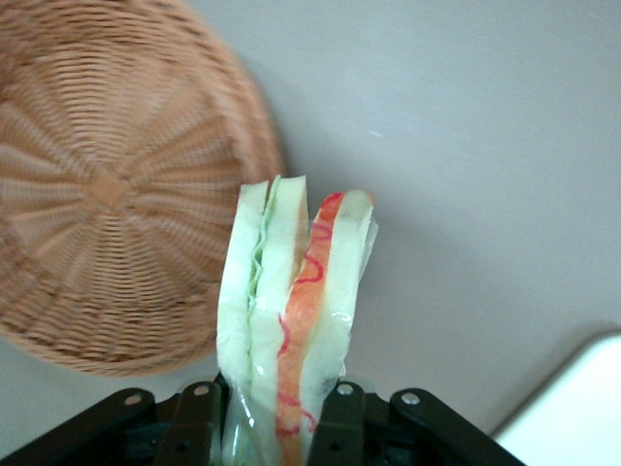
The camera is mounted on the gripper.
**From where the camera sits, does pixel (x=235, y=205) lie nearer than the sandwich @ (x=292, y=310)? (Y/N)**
N

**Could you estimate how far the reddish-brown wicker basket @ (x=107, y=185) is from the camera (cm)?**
30.1

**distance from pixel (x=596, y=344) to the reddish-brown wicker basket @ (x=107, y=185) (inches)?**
16.5

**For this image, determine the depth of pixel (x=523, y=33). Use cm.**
25.5

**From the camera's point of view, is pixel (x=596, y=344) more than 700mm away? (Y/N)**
N

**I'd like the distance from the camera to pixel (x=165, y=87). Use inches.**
10.9

